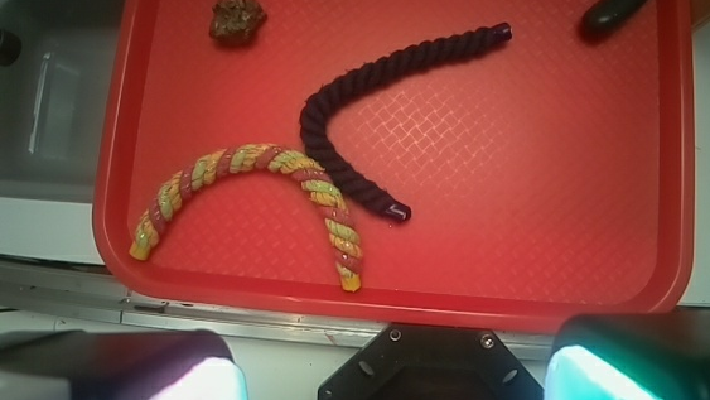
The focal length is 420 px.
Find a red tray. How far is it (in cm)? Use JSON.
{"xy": [542, 232], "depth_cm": 28.1}
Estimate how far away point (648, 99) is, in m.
0.287
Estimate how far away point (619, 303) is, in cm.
27.7
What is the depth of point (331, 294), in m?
0.275
